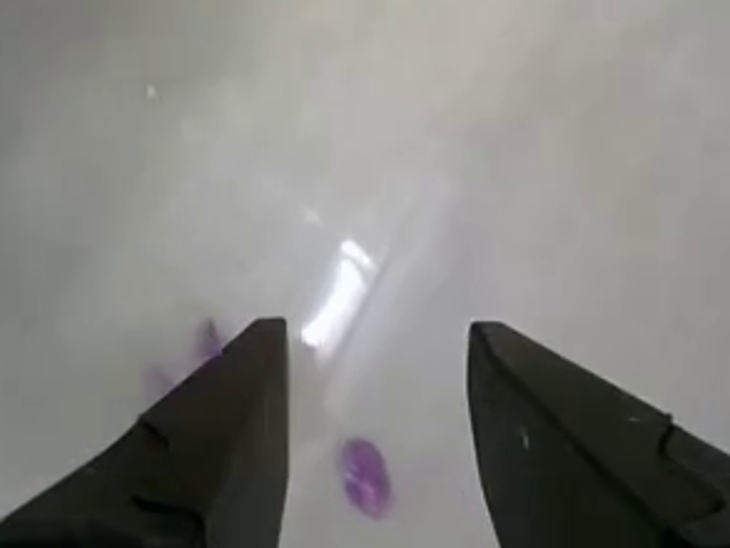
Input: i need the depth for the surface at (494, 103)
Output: 28.3 centimetres.
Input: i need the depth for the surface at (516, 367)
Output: 9.2 centimetres.
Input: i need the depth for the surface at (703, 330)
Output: 29.9 centimetres.
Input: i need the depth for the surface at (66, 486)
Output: 6.3 centimetres.
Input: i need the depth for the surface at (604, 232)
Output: 29.1 centimetres.
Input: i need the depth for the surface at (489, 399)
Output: 9.7 centimetres.
